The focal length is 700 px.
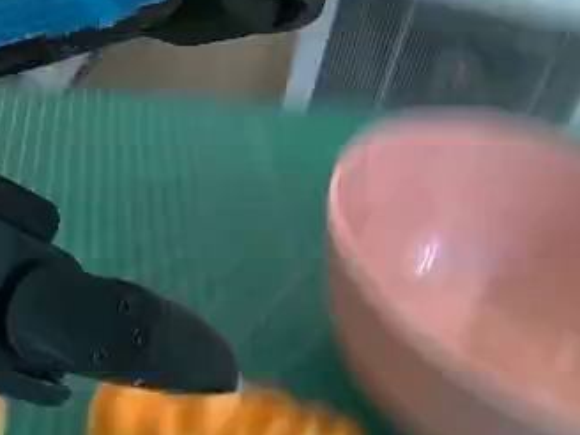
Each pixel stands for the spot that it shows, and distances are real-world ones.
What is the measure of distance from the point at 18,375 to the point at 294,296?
11.39 inches

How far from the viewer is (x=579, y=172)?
0.392 metres

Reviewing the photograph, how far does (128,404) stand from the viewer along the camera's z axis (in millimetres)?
253

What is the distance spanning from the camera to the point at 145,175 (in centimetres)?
42.2

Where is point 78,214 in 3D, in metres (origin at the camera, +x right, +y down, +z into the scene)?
(-0.120, -0.001, 0.381)

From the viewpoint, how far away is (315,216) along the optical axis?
0.431 m

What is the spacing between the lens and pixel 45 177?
39.8cm

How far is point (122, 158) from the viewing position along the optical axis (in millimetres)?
431

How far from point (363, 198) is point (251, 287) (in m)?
0.075

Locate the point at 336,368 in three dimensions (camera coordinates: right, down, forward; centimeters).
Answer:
(2.1, 7.3, 34.5)

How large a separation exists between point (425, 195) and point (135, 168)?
17.3 centimetres

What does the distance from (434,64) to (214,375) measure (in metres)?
1.334

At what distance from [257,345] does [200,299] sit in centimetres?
3.9

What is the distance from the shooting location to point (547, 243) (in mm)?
399

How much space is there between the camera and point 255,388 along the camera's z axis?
32.4 centimetres

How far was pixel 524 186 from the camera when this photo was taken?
0.399m

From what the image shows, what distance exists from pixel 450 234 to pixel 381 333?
15.3cm

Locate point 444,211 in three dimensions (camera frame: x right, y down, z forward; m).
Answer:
(0.083, -0.004, 0.399)
